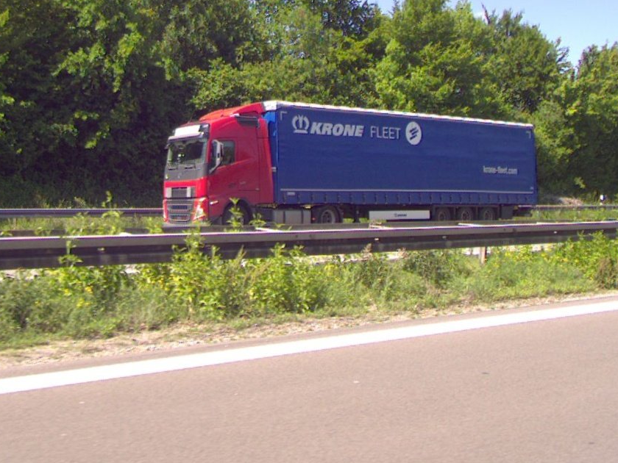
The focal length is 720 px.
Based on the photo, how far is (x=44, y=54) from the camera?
30.3m

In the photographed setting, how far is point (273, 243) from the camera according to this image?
8546 millimetres

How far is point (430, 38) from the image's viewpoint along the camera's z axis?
4525 centimetres

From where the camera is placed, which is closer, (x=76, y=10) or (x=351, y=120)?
(x=351, y=120)

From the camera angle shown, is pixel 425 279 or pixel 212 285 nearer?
pixel 212 285

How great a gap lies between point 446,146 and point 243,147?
8.32 metres

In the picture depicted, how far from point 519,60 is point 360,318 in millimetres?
55535

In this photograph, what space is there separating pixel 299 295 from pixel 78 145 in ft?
83.0

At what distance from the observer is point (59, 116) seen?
2939 centimetres

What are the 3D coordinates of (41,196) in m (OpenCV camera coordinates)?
(-10.96, -1.31, 28.45)

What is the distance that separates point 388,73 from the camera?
4240 centimetres

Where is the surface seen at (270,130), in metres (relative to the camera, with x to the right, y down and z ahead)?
(-1.25, -3.06, 23.05)

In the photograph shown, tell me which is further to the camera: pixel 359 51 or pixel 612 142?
pixel 612 142

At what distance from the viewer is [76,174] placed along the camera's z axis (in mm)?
30909

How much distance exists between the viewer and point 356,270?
9.74 meters

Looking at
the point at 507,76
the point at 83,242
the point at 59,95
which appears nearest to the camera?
the point at 83,242

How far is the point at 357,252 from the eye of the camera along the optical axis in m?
9.67

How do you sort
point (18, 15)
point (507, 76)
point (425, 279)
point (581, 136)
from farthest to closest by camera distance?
point (507, 76)
point (581, 136)
point (18, 15)
point (425, 279)

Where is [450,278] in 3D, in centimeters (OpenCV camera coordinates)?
(180, 58, 1027)

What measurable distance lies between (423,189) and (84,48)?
1497 centimetres

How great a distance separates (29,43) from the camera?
29.1m

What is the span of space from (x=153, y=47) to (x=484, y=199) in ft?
53.8

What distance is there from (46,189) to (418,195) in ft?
48.6
